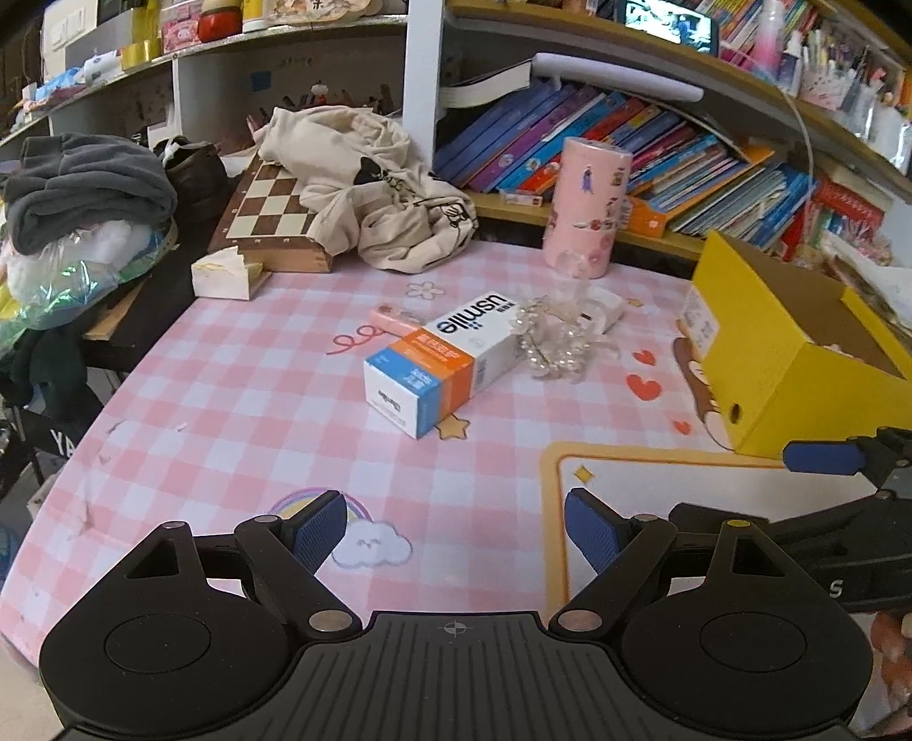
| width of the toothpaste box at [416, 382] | 2.4 inches |
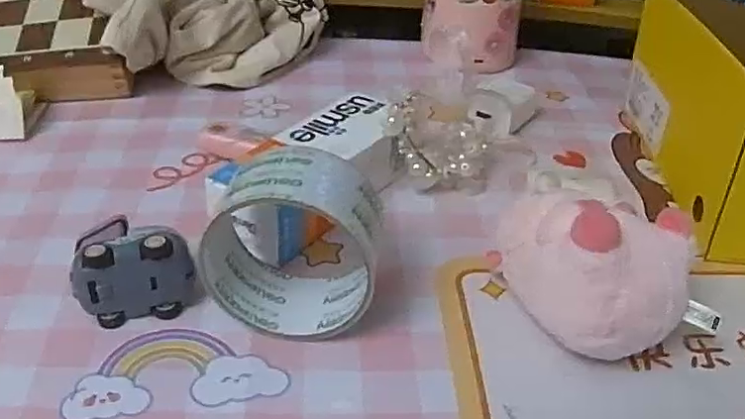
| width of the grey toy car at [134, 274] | 2.4 inches |
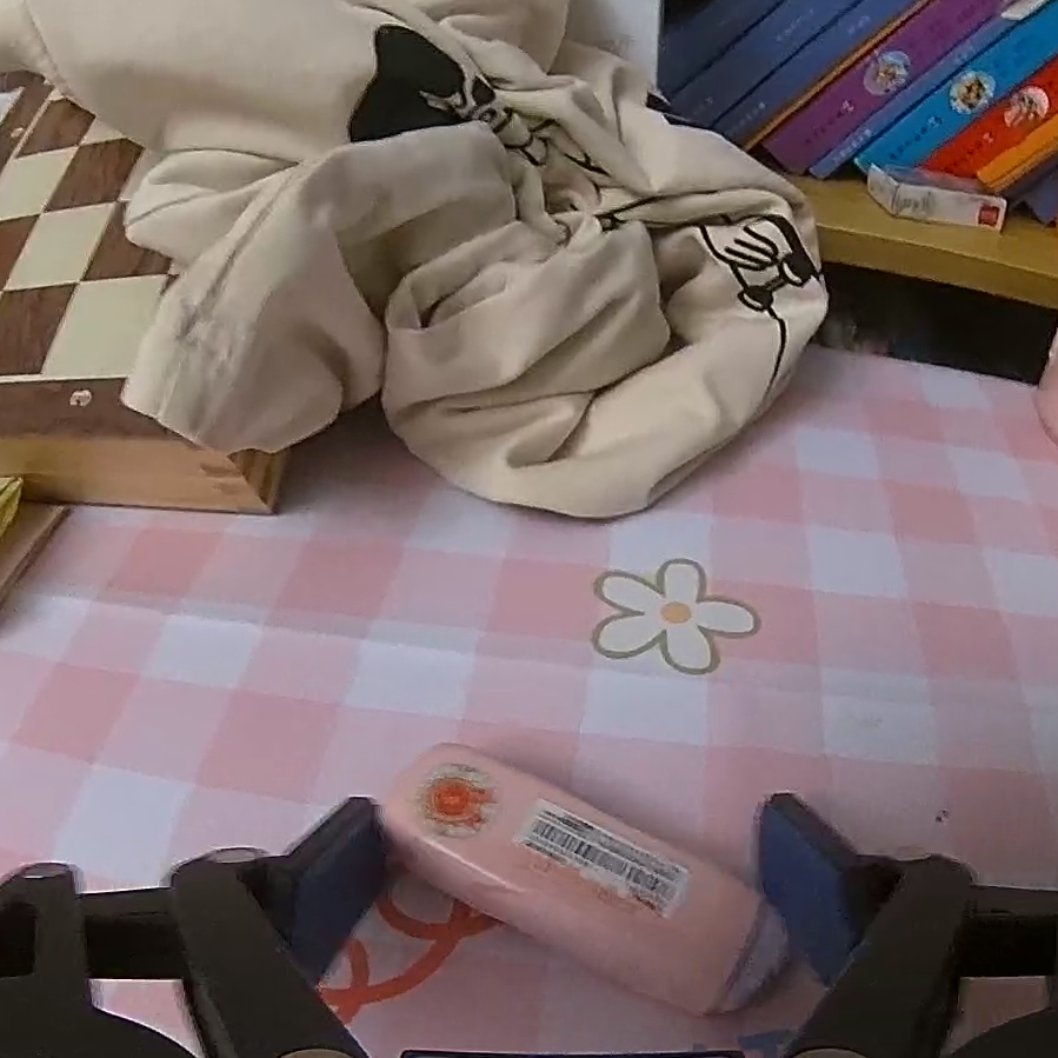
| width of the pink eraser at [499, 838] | 1.0 inches |
